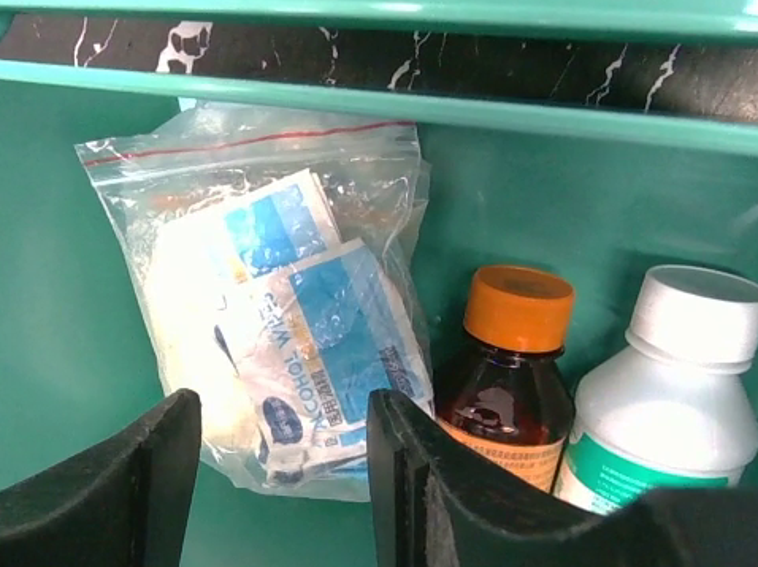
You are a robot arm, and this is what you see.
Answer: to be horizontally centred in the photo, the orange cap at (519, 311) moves left.
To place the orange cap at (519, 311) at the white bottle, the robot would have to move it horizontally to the right in the image.
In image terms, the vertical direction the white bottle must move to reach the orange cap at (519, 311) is up.
